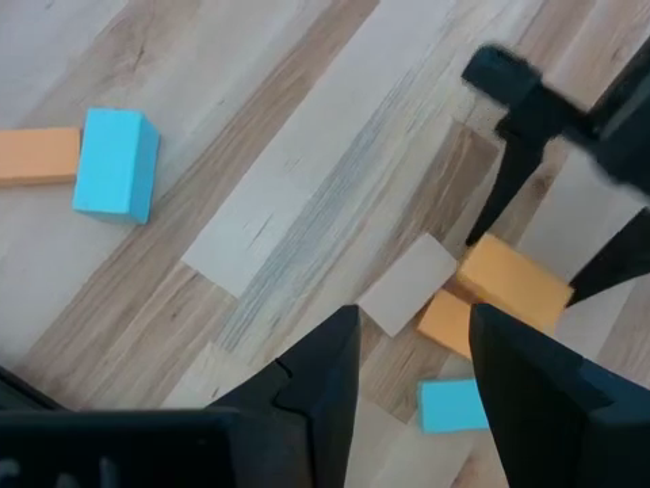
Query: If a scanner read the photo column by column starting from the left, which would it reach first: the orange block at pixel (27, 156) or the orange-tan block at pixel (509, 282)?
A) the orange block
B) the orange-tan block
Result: A) the orange block
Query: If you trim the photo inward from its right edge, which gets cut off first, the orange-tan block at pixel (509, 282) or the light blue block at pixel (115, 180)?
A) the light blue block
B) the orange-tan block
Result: B) the orange-tan block
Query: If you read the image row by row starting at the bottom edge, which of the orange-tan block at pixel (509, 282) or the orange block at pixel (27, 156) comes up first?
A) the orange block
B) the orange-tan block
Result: B) the orange-tan block
